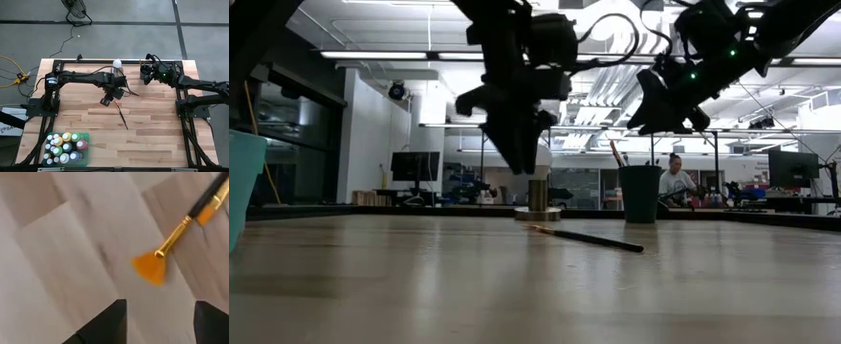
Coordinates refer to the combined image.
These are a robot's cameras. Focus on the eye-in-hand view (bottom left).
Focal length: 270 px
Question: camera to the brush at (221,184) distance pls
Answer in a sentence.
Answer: I'd say 163 millimeters.

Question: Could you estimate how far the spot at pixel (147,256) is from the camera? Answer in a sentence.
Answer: The spot at pixel (147,256) sits about 177 millimeters away.

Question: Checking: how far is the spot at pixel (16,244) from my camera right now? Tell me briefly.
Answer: Depth: 191 millimeters.

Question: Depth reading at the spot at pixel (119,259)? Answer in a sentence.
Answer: It's roughly 180 millimeters from the lens.

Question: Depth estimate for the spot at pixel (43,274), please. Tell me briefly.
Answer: 190 millimeters or so.

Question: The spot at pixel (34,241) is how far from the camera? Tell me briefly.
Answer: Close to 189 millimeters.

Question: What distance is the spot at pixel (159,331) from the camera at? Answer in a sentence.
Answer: The spot at pixel (159,331) sits about 181 millimeters away.

